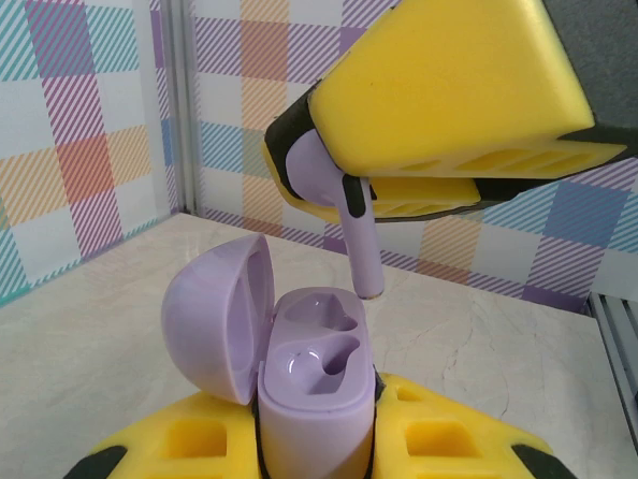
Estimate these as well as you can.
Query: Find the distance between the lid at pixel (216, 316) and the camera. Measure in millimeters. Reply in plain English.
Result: From the lens, the lid at pixel (216, 316) is about 63 millimeters away.
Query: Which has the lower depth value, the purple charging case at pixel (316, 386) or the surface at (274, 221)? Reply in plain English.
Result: Comparing how far the purple charging case at pixel (316, 386) and the surface at (274, 221) are from the camera, the nearer is the purple charging case at pixel (316, 386).
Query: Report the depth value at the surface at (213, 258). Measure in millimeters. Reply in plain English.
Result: The surface at (213, 258) is at a depth of 75 millimeters.
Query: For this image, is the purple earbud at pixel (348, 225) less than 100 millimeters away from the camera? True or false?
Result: true
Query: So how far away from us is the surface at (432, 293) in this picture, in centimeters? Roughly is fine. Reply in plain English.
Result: The surface at (432, 293) is at a depth of 61 centimeters.
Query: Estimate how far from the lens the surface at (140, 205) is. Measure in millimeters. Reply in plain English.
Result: Relative to the camera, the surface at (140, 205) sits at a depth of 755 millimeters.
